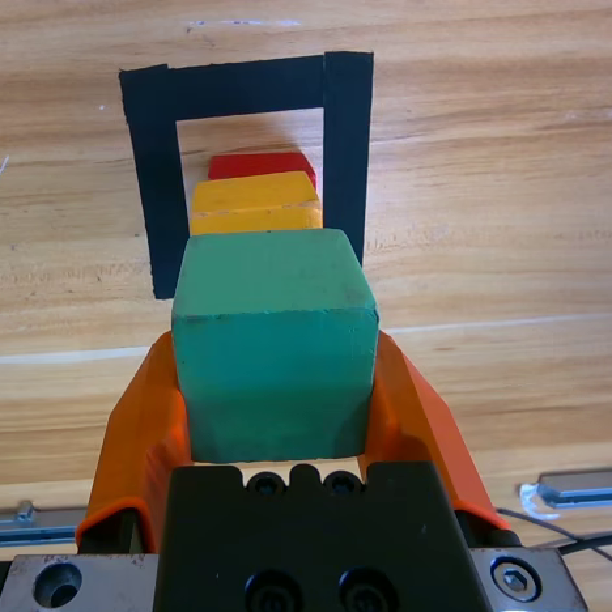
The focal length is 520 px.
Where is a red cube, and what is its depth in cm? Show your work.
Pixel: (262, 164)
Edge pixels: (209, 162), (313, 169)
Apparent size = sqrt((313 - 209)**2 + (169 - 162)**2) = 104 px
True size ~ 4.4 cm
Depth = focal length * true size / apparent size = 520 * 4.4 / 104 = 22.0 cm
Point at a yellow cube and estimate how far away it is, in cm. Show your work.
Pixel: (256, 202)
Edge pixels: (191, 206), (316, 198)
Apparent size = sqrt((316 - 191)**2 + (206 - 198)**2) = 125 px
True size ~ 3.9 cm
Depth = focal length * true size / apparent size = 520 * 3.9 / 125 = 16.2 cm
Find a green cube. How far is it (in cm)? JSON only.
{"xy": [272, 343], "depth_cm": 10.6}
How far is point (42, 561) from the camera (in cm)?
7.8
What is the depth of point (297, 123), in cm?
21.8
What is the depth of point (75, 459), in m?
0.306
